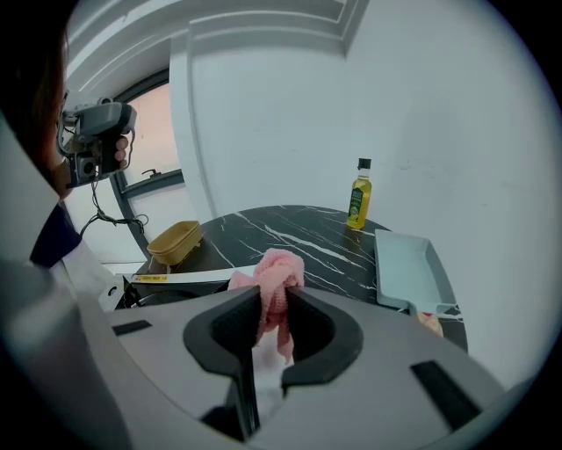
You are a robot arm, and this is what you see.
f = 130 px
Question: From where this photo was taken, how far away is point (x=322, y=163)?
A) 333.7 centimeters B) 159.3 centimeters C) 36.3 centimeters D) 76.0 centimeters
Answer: D

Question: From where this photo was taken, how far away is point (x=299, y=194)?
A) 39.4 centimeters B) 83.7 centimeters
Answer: B

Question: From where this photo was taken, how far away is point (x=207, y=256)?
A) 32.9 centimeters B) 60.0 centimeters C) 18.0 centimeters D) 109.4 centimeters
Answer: A

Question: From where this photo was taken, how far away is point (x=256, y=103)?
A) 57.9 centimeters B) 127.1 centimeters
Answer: A

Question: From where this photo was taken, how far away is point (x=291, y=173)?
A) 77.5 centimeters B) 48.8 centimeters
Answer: A

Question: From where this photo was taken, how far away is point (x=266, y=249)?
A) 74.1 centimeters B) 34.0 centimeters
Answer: B

